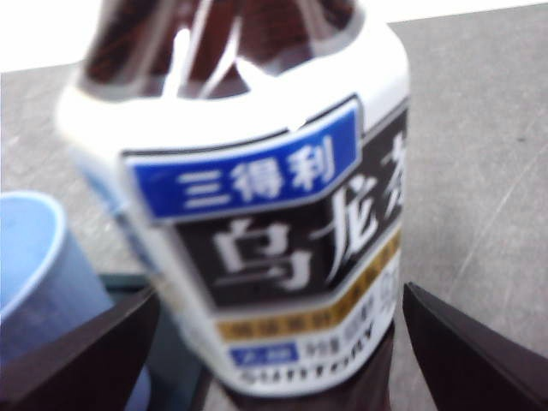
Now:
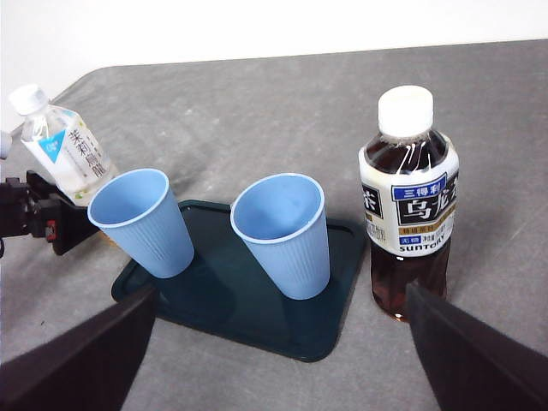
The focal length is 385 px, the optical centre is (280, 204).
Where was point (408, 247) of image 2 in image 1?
[266, 373]
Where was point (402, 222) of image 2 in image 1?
[220, 303]
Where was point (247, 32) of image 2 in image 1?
[71, 38]
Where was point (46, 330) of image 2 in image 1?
out of view
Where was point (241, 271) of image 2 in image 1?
out of view
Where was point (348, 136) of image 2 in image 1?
hidden
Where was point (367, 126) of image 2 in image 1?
hidden
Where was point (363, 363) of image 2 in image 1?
out of view
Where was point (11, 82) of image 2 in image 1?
out of view
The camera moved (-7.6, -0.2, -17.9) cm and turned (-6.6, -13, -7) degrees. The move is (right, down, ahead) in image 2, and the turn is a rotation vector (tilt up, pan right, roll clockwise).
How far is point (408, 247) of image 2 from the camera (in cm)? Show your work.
In image 1: (266, 373)
Lens distortion: small
Corrected for the turn = (266, 373) rotated by (6.6, 13, 7) degrees = (335, 326)
Disparity in y = 326 - 247 = 79 px
Pixels from centre = 326 - 204 = 122 px
Depth = (focal length * move down - pixels from centre * move ahead) / disparity = (385 * (-0.2) - 122 * (-17.9)) / 79 = (-77 - (-2183.8)) / 79 = 2106.8 / 79 = 26.7 cm
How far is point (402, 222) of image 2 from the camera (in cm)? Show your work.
In image 1: (220, 303)
Lens distortion: small
Corrected for the turn = (220, 303) rotated by (6.6, 13, 7) degrees = (300, 253)
Disparity in x = 300 - 402 = -102 px
Pixels from centre = 300 - 280 = 20 px
Depth = (focal length * move right - pixels from centre * move ahead) / disparity = (385 * (-7.6) - 20 * (-17.9)) / (-102) = (-2926 - (-358)) / (-102) = -2568 / (-102) = 25.2 cm
